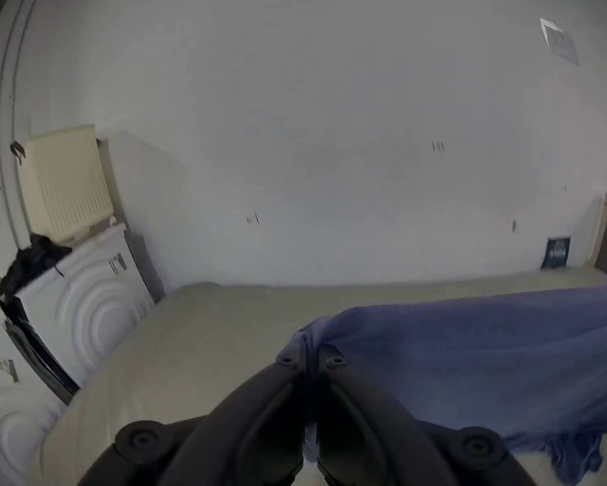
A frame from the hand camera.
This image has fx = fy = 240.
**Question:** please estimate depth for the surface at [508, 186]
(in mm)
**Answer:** 586 mm.

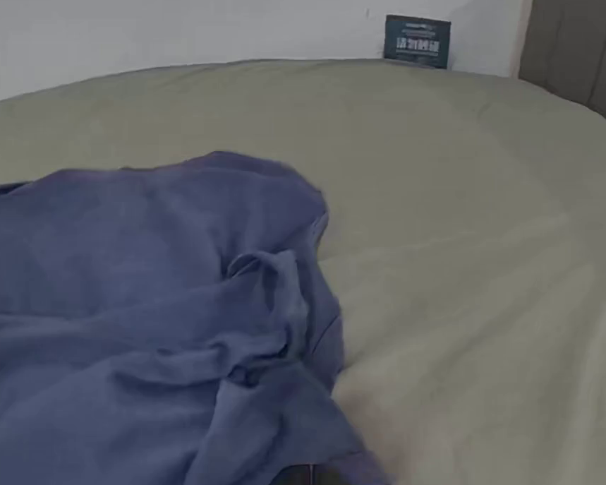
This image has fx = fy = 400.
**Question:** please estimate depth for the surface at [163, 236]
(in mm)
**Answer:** 274 mm.

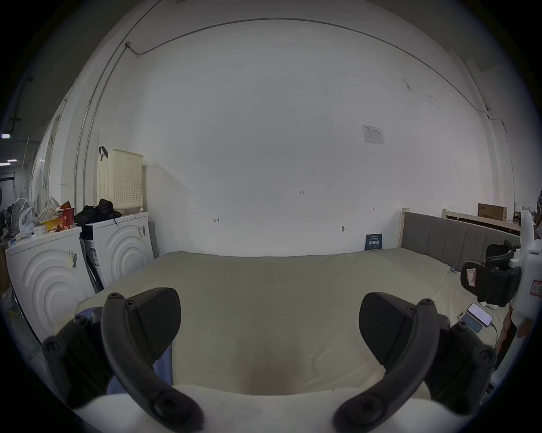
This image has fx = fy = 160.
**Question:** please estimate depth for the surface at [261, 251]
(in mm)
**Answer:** 1183 mm.

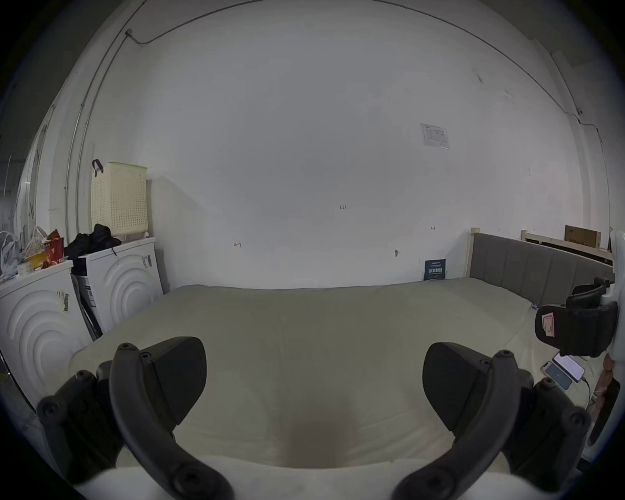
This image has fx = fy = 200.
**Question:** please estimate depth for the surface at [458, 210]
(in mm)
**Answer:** 1080 mm.

